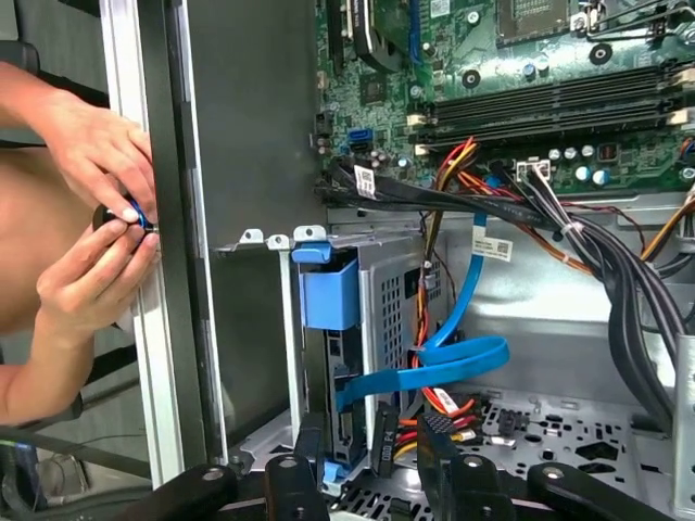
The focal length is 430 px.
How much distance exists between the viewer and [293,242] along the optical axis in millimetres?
202

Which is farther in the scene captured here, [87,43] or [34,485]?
[87,43]

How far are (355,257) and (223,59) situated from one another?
13.5cm

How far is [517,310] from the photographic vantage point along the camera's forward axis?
12.10 inches

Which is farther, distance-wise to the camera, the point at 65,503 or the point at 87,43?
the point at 87,43

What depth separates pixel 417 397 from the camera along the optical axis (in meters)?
0.27

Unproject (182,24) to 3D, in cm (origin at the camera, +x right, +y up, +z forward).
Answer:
(-7.8, 11.5, 20.4)

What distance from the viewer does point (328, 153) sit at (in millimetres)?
339

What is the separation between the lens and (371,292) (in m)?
0.20

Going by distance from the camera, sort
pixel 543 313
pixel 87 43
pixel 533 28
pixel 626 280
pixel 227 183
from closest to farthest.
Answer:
pixel 626 280, pixel 227 183, pixel 533 28, pixel 543 313, pixel 87 43

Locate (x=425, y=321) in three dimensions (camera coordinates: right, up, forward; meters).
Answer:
(0.049, -0.034, 0.262)

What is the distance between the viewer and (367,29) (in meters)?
0.24

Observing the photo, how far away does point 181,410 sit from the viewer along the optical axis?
229 mm

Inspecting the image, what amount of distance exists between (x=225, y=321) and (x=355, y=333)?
7.6cm

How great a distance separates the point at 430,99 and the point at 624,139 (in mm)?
124

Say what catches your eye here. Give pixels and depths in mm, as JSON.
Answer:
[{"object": "case wall", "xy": [249, 163], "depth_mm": 261}, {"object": "cage", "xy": [390, 316], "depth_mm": 226}]

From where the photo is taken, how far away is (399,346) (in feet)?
0.78

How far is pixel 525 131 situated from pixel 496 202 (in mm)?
67
